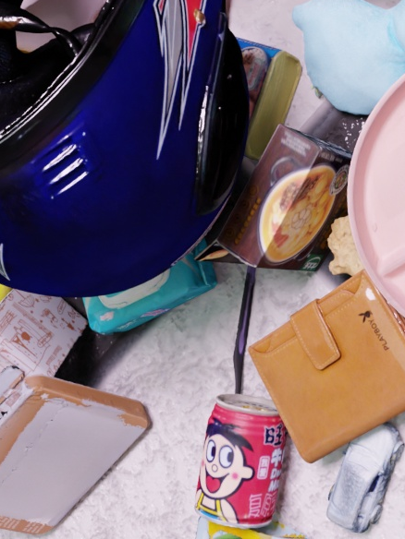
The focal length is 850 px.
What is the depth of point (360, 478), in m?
0.648
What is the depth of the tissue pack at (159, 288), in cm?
77.3
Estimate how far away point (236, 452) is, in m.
0.662
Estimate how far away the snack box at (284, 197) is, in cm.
67.3
